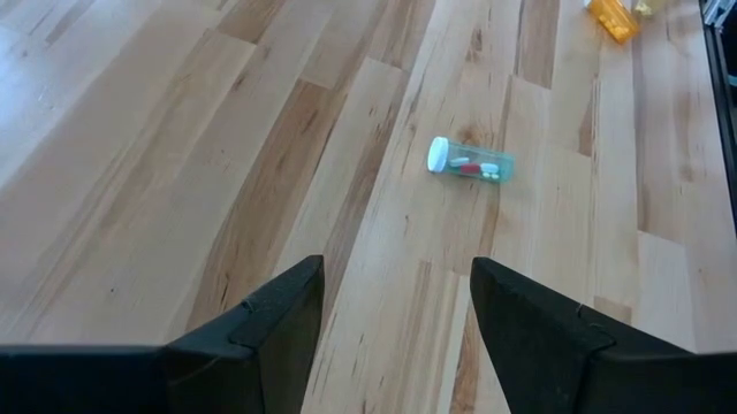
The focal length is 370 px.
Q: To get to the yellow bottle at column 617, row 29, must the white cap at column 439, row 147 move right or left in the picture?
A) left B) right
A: B) right
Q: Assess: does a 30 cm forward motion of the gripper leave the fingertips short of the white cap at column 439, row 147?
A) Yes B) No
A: B) No
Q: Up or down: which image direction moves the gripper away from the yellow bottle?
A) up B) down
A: B) down
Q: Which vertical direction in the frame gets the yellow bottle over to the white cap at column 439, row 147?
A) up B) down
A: B) down
